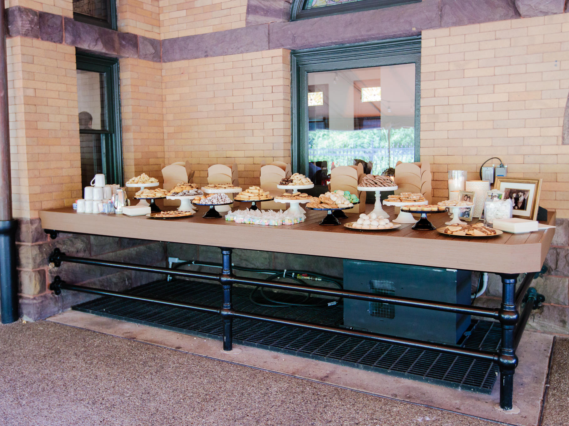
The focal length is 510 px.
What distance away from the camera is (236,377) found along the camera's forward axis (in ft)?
12.4

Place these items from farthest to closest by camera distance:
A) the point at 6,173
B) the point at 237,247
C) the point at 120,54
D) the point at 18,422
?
the point at 120,54 → the point at 6,173 → the point at 237,247 → the point at 18,422

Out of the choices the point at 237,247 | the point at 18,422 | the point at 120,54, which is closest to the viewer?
the point at 18,422

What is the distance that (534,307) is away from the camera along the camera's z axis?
4.54m

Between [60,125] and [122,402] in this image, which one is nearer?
[122,402]

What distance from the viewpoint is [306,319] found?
15.9ft

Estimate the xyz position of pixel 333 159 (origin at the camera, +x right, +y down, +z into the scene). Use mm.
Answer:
(558, -605, 5792)

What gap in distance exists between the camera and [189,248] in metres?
6.33

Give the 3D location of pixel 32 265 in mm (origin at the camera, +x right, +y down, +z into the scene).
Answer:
(-2467, 512, 5093)

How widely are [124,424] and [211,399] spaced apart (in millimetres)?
569

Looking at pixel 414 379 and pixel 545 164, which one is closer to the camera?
pixel 414 379

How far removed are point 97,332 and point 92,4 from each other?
3.66 m

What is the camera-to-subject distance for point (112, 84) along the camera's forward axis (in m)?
6.10

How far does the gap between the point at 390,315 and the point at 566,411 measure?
1.46 m

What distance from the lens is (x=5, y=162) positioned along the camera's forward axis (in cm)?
487

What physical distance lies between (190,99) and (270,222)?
9.75 ft

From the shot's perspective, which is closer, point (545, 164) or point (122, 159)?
point (545, 164)

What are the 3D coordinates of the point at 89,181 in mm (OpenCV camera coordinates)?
(-2235, -359, 5942)

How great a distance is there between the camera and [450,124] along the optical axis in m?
4.79

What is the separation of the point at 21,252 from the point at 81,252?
0.59m

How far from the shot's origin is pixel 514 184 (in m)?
3.91

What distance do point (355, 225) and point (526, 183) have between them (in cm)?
138

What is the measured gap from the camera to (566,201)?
14.4 feet
